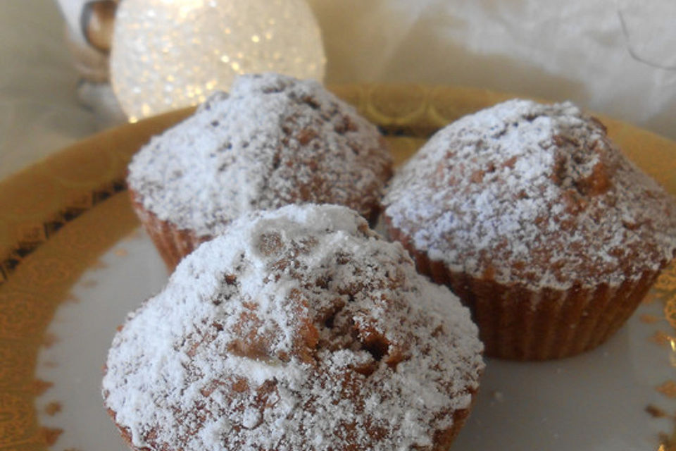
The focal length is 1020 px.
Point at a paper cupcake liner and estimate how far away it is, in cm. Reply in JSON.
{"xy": [535, 310], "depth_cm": 25.0}
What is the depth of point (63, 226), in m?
0.30
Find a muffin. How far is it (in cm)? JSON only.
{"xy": [254, 162], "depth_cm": 26.2}
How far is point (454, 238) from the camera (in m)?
0.25
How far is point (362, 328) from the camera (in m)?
0.21
